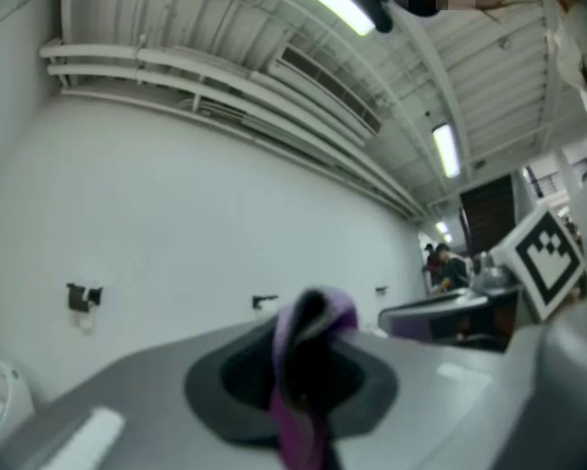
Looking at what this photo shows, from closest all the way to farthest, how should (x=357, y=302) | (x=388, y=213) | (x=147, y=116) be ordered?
(x=147, y=116) → (x=357, y=302) → (x=388, y=213)

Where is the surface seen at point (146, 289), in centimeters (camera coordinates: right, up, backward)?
(-81.9, -31.0, -74.5)

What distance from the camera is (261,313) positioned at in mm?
1039

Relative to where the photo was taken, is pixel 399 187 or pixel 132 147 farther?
pixel 399 187

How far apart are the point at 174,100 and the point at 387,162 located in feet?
9.20

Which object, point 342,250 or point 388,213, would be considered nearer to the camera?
point 342,250

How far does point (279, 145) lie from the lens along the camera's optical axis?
1.60m

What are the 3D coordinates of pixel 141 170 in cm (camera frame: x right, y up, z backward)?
(-100.1, 43.4, -85.5)

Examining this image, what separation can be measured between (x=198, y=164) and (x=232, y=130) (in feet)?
1.47

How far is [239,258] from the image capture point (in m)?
1.15

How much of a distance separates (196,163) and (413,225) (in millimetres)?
4915

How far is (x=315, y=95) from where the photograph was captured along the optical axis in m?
1.21

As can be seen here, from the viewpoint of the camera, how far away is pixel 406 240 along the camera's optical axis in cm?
338.1

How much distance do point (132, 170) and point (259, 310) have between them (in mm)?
1272

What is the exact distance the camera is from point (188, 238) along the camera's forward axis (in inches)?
38.13

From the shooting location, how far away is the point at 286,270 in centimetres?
135.1

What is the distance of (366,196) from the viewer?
263.4 cm

